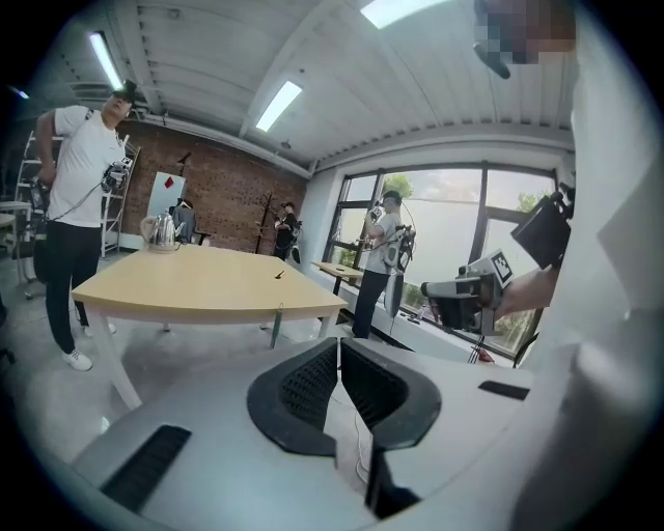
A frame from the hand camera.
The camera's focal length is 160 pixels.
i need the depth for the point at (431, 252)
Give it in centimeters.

175.5

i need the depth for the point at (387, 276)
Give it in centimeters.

140.7

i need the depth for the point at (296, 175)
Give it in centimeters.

333.5

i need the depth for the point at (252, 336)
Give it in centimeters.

121.6

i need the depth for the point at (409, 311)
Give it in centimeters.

184.7

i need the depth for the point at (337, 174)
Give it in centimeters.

289.2

